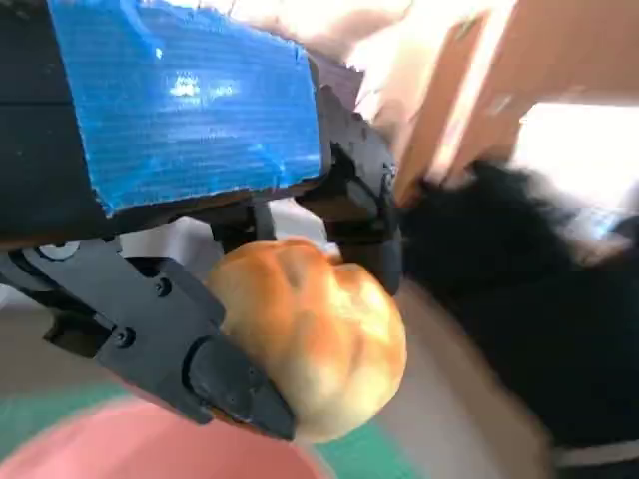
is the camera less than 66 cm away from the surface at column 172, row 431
Yes
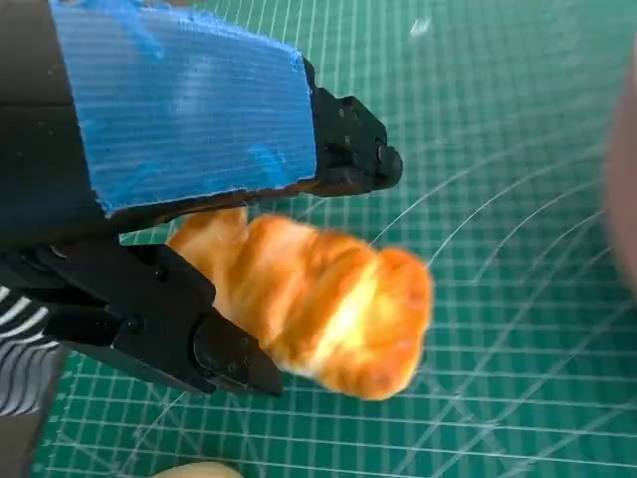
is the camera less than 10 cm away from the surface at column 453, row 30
No
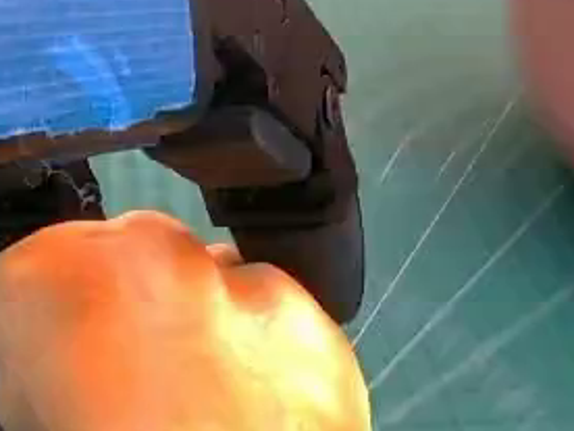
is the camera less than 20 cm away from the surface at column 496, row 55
No
